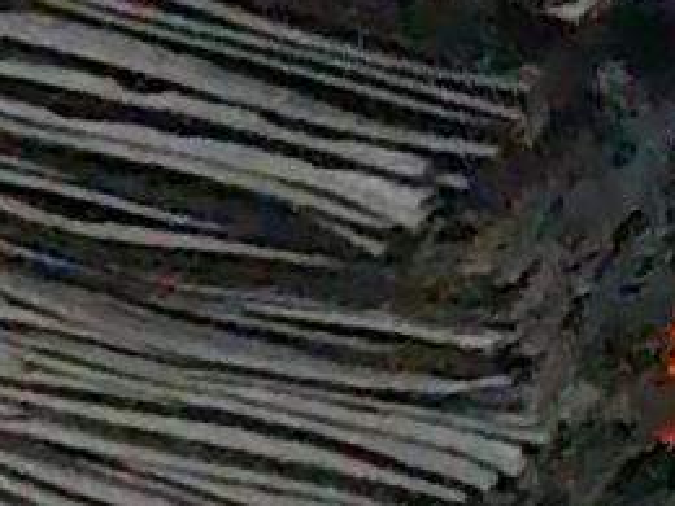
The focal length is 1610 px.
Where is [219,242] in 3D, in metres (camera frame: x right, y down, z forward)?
(-0.043, -0.004, 0.587)

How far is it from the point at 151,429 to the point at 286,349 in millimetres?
64

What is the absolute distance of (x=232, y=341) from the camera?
1.930 ft

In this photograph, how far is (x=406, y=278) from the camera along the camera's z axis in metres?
0.567

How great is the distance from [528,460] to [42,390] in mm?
189

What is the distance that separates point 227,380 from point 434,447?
0.081 metres

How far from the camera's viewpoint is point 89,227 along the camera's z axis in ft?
1.975

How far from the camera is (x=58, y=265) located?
1.999 feet

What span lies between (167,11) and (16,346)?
143 mm

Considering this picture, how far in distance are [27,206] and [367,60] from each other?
0.469ft

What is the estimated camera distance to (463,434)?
22.31 inches

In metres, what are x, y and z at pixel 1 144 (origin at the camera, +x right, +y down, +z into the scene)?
(-0.124, -0.040, 0.602)

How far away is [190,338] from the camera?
59.6cm

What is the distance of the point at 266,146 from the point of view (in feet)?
1.865

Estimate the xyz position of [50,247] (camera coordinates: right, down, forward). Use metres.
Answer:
(-0.108, -0.002, 0.608)

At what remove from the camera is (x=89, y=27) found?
1.943 ft

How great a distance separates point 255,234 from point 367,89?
0.221ft

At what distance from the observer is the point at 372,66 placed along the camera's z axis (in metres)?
0.557
